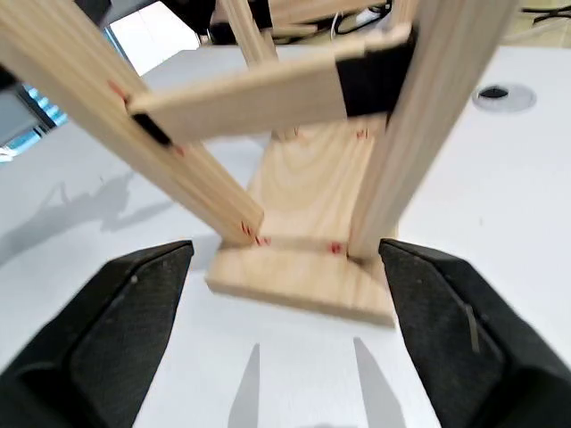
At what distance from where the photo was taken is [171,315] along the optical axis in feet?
0.285

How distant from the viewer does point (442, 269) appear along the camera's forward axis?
66mm

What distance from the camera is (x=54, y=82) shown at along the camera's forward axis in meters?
0.104

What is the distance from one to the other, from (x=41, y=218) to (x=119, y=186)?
11.1 cm

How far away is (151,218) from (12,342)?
0.161m

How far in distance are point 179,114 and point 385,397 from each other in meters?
0.184

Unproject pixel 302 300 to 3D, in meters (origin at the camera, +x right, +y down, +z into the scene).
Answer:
(0.012, 0.049, 0.186)

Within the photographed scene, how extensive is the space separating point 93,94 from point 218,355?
167 mm

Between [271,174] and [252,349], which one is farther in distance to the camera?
[271,174]

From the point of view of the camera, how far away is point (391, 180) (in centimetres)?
11.4

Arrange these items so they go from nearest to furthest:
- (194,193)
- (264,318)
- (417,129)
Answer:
(417,129) < (194,193) < (264,318)

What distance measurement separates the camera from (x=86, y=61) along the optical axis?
0.366ft

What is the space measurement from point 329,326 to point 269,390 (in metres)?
0.055

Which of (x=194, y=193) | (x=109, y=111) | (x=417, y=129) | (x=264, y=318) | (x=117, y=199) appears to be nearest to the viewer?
(x=417, y=129)

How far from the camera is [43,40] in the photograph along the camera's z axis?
97 millimetres

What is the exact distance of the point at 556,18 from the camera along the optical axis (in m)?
0.398

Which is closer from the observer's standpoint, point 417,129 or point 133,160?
point 417,129

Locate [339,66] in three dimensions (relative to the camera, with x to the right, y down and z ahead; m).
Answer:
(0.018, -0.053, 0.088)

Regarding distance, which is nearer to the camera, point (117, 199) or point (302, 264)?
point (302, 264)

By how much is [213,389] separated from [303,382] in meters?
0.060

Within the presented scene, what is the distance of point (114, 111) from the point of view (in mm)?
122

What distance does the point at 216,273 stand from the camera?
0.213m

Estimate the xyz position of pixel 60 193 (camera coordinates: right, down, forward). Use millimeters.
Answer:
(-318, -51, 382)
